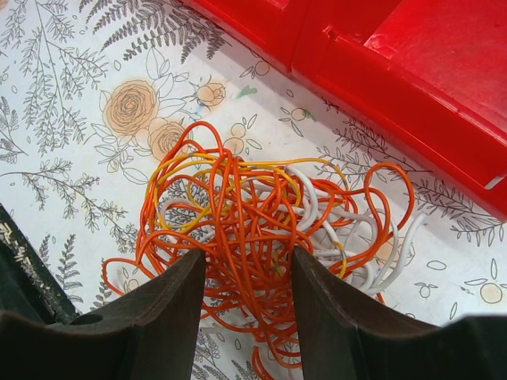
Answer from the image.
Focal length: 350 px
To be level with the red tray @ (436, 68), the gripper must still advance ten centimetres.
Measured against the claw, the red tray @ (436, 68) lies right.
